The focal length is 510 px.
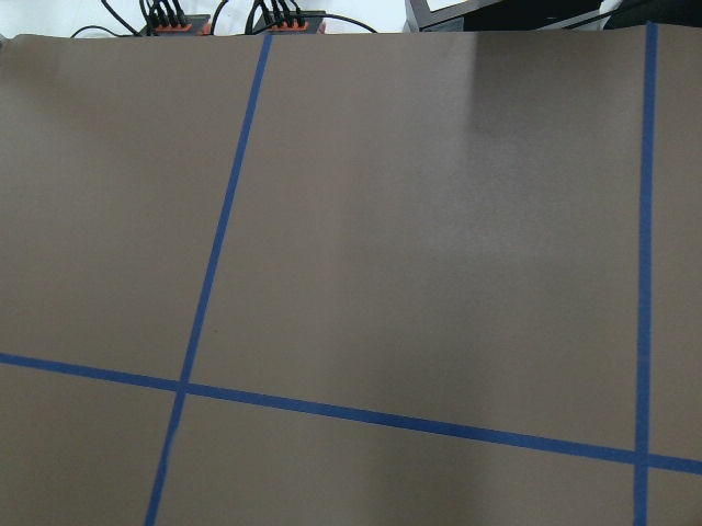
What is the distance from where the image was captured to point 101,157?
567 mm

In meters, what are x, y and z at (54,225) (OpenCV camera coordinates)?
(-0.325, -0.039, 0.553)

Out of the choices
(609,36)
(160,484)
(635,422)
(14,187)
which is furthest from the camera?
(14,187)

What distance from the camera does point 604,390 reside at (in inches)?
16.26

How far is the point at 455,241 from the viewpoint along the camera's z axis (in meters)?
0.470

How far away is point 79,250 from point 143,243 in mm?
74

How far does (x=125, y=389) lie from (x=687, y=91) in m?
0.601

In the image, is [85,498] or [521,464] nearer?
[521,464]

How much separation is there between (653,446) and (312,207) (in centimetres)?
35.8

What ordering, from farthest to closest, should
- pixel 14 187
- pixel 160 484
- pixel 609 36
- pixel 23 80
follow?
pixel 23 80 > pixel 14 187 > pixel 609 36 > pixel 160 484

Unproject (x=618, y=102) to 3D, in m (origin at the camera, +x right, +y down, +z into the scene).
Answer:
(0.253, -0.151, 0.479)

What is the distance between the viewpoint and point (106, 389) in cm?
48.9

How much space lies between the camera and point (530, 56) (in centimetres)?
50.9

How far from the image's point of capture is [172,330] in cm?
49.4

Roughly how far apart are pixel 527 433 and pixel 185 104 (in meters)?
0.482

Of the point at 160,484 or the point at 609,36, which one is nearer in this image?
the point at 160,484

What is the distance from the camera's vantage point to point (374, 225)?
0.488 metres

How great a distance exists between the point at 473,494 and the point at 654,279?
0.236 meters

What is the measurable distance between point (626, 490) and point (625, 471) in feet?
0.045

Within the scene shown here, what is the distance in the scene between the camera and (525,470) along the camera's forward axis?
0.407 meters

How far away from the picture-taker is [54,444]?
1.583 feet

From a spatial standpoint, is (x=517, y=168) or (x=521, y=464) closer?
(x=521, y=464)

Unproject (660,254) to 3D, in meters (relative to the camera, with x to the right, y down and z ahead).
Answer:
(0.266, -0.006, 0.435)
